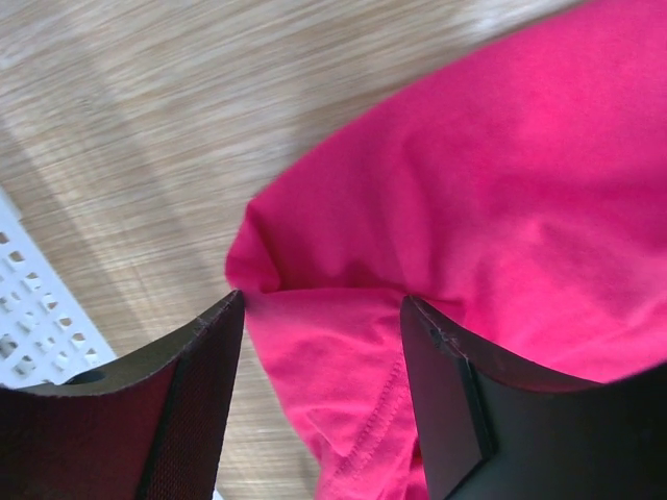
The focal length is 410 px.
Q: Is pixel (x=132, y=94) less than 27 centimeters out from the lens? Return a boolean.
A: True
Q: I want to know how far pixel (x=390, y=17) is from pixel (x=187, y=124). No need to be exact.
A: Roughly 8 centimeters.
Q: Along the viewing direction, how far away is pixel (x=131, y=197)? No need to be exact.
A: Roughly 16 centimeters.
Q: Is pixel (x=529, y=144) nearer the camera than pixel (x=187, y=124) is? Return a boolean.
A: True
